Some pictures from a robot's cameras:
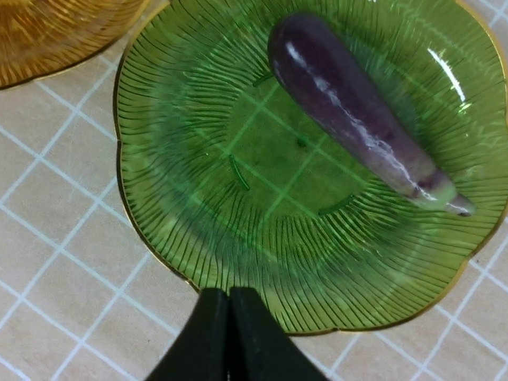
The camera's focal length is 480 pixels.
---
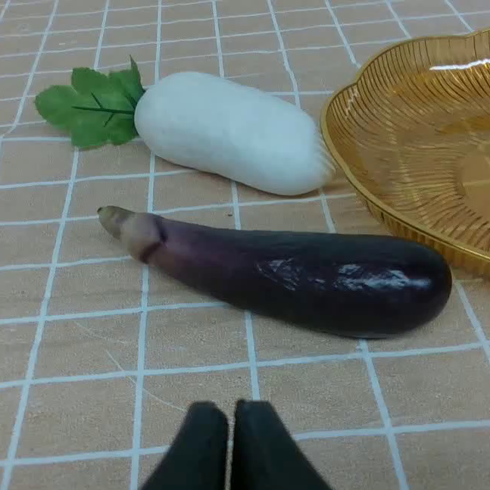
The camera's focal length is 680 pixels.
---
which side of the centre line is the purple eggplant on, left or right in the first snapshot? right
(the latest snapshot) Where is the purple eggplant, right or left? right
